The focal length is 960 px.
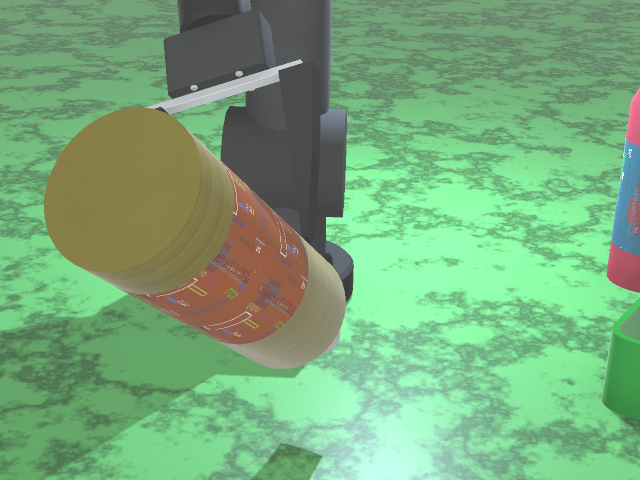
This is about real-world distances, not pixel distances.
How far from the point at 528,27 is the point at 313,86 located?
1.801 meters

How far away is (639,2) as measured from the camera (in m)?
2.692

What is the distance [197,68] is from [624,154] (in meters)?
0.490

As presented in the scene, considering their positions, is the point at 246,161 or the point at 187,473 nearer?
the point at 187,473

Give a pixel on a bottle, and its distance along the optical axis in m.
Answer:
(191, 239), 0.470 m

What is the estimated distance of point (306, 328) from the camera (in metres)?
0.623

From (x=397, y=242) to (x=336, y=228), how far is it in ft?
0.259

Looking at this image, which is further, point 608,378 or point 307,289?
point 608,378

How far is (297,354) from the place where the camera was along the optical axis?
645 mm

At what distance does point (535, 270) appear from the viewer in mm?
1025

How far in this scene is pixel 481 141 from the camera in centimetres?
145.3

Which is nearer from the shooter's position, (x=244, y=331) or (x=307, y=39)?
(x=244, y=331)

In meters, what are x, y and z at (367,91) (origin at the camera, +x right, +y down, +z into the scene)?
(0.085, -0.265, 1.723)

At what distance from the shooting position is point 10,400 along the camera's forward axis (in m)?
0.778

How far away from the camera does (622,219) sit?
0.971 metres

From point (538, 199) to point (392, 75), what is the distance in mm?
682

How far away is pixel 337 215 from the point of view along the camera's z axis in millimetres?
902

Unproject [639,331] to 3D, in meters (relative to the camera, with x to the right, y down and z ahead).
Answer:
(0.273, 0.078, 0.823)
